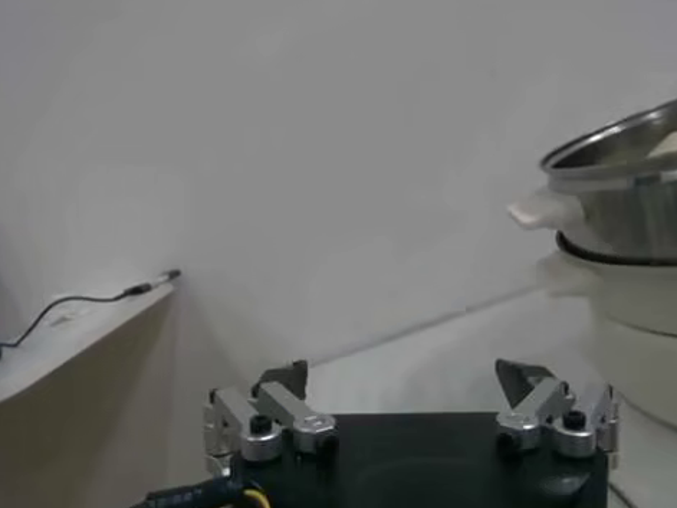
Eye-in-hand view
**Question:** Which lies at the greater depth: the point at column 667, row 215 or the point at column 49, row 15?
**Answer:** The point at column 49, row 15

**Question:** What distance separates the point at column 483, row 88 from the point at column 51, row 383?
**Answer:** 82.3 centimetres

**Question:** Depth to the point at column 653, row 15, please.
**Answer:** 60.2 centimetres

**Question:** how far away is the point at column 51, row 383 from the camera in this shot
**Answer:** 81.0 centimetres

